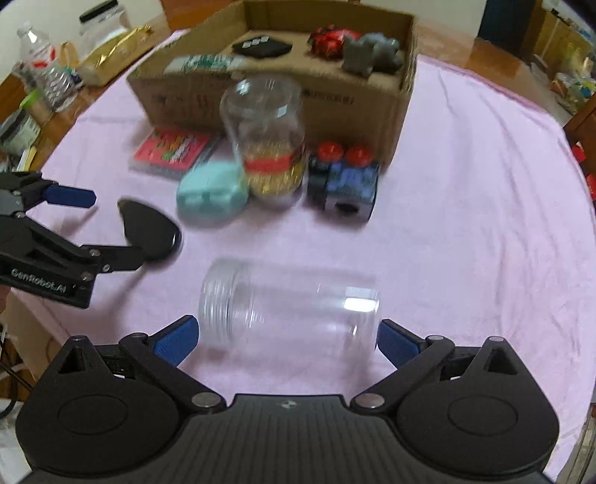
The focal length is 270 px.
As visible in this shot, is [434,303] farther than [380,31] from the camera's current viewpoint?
No

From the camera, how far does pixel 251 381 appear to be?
0.523 feet

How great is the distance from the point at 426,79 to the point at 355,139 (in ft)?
0.63

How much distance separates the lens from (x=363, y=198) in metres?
0.17

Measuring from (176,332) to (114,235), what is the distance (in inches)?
6.22

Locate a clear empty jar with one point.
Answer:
(291,309)

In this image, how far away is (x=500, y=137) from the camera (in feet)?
0.71

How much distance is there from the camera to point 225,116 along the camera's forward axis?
5.12 inches

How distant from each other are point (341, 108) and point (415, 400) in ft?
0.58

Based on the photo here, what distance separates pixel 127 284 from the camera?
0.627 ft

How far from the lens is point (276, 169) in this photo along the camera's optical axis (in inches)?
6.24

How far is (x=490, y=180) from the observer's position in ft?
0.65

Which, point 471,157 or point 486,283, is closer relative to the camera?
point 486,283

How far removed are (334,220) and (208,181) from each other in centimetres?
9.7

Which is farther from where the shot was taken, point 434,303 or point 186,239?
point 186,239

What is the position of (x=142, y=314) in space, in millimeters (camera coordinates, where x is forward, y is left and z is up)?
(181, 108, -43)

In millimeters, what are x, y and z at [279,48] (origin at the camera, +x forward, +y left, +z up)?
(265, 10, 249)

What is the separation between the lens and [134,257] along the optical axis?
169 millimetres
